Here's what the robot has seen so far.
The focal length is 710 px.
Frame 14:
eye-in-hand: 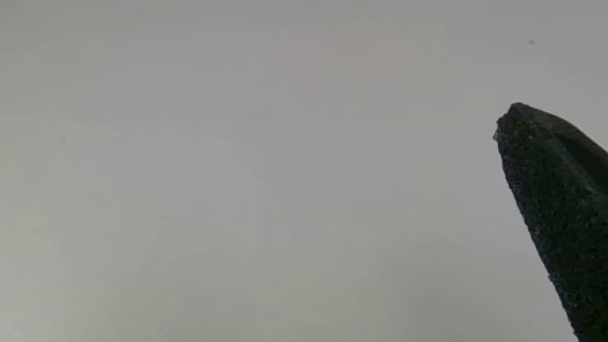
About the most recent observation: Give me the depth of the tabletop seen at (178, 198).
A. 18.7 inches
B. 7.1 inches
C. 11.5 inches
C
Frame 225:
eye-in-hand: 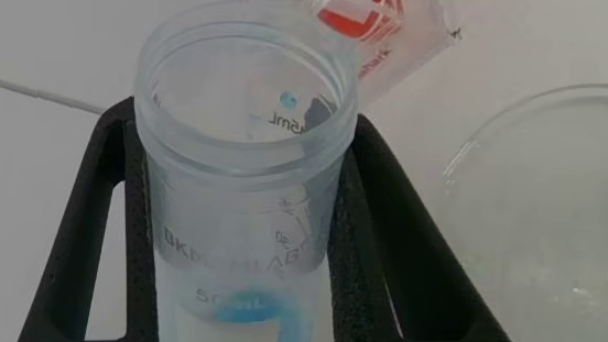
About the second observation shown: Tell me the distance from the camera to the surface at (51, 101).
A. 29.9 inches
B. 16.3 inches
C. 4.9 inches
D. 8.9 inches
B
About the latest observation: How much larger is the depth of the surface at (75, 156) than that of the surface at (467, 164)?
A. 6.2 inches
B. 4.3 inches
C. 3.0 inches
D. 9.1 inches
C
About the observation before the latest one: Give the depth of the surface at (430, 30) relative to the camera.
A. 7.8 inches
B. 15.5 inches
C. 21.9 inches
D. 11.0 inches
B
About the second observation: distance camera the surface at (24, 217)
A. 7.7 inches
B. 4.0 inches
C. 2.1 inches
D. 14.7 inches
D
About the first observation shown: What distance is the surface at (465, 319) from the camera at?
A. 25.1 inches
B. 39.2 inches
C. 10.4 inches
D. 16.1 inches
C
